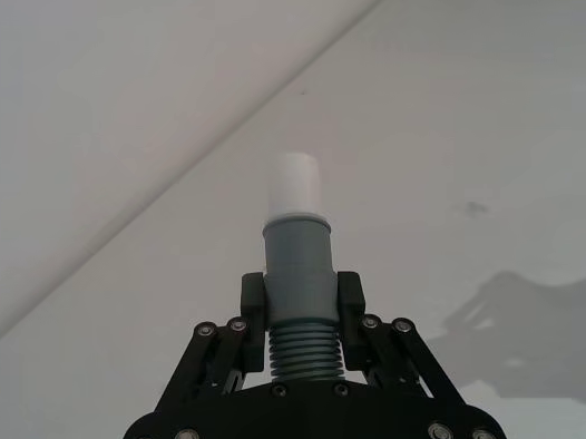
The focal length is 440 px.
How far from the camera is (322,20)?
0.579 meters

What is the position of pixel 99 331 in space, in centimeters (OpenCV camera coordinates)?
(-14.0, 8.1, 31.0)

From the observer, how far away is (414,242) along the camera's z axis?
1.159 feet

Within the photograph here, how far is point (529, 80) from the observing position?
1.642ft

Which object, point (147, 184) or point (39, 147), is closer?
point (39, 147)

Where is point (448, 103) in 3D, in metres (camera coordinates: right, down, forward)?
(0.172, -0.128, 0.492)

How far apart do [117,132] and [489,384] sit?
33.9 centimetres

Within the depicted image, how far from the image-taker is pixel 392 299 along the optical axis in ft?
1.035

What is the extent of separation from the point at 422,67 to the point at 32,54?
433mm

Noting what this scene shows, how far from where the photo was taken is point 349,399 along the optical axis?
0.116m

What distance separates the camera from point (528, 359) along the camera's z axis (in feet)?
0.910

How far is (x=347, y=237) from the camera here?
361mm

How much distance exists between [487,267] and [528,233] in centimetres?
5.2

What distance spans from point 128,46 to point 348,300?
0.973 feet

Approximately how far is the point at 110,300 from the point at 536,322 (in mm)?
306

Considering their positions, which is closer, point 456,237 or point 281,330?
point 281,330

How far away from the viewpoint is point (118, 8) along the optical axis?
1.087 feet

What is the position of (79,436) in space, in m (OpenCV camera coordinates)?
(-0.130, 0.132, 0.257)

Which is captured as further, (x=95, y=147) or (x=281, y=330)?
(x=95, y=147)

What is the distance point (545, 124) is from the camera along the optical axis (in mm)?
442

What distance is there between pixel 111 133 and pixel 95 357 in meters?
0.183

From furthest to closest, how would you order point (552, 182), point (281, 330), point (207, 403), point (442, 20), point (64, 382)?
point (442, 20) → point (552, 182) → point (64, 382) → point (281, 330) → point (207, 403)

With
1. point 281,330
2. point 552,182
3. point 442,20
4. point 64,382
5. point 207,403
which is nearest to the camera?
point 207,403
